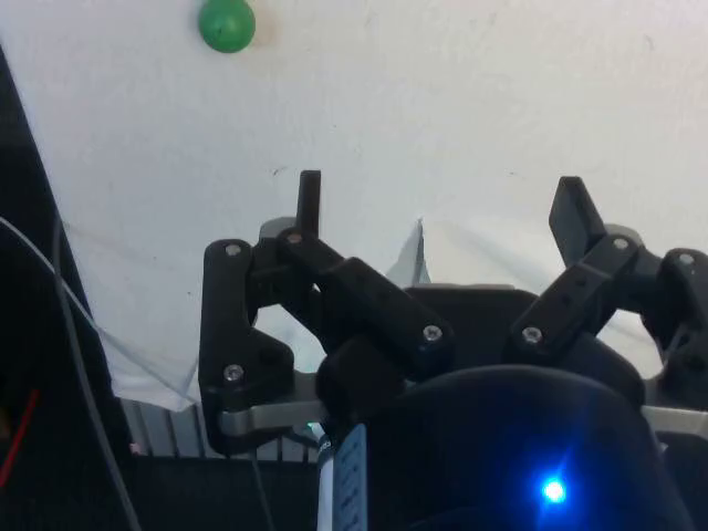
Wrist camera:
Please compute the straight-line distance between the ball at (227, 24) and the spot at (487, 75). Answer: 22.1 cm
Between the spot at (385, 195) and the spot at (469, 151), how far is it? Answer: 9.4 cm
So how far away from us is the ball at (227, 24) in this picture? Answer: 50.6 cm
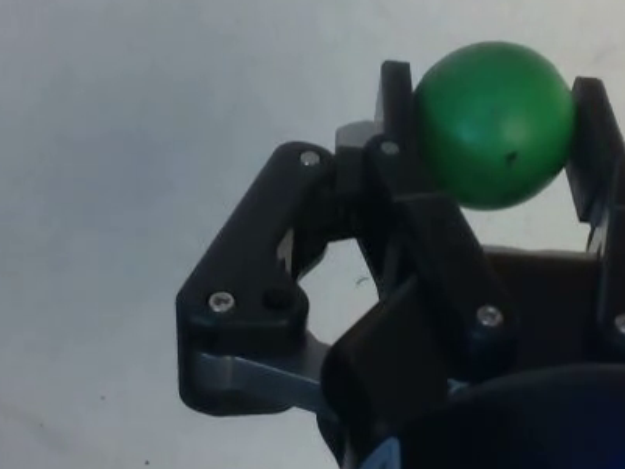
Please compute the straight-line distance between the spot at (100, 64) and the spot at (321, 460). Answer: 29.2 cm
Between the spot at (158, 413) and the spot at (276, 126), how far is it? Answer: 22.4 cm
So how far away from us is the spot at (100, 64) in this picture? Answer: 45.4 cm
